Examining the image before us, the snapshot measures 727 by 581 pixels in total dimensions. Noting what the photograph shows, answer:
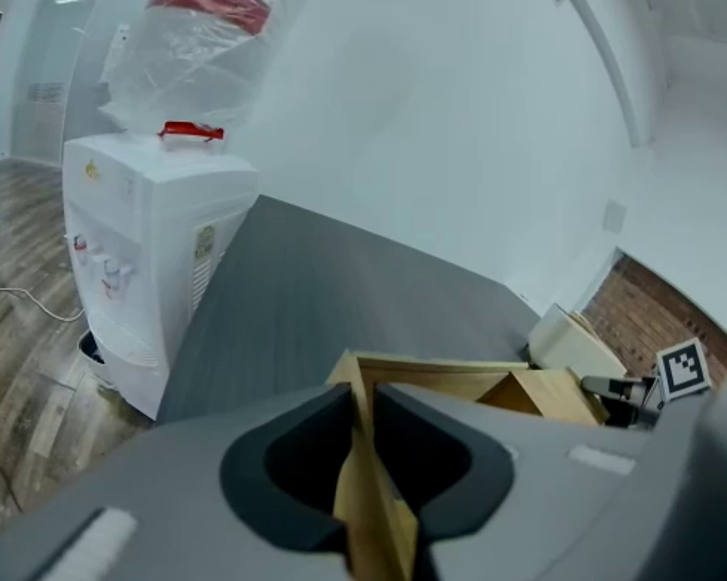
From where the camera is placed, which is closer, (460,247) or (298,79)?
(298,79)

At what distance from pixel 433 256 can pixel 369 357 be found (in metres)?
0.730

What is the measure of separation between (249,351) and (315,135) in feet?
1.735

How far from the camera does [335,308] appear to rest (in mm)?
297

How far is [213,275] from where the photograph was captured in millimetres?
235

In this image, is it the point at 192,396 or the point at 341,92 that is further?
the point at 341,92

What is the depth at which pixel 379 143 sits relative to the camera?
52.9cm

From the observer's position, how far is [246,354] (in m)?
0.182

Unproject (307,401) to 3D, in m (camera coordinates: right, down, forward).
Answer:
(-0.024, 0.047, 0.088)

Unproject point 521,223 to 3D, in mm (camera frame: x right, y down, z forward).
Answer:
(668, -278, 818)

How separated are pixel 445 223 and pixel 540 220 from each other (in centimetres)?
53.2

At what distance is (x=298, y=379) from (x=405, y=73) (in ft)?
2.269

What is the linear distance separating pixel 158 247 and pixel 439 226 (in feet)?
2.452

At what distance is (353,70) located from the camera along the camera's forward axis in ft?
1.317

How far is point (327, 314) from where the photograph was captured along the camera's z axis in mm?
280

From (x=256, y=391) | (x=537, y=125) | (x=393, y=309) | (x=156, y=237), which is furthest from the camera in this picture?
(x=537, y=125)

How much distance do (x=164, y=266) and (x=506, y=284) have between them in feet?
4.140

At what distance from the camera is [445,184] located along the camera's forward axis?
645 mm

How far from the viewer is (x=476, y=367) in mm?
167

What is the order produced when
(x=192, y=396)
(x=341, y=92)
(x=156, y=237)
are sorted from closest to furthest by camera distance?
1. (x=192, y=396)
2. (x=156, y=237)
3. (x=341, y=92)

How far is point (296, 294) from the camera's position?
11.10 inches

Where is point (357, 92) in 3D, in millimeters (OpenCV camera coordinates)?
(-14, -483, 438)

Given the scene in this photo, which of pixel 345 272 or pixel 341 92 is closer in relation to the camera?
pixel 345 272
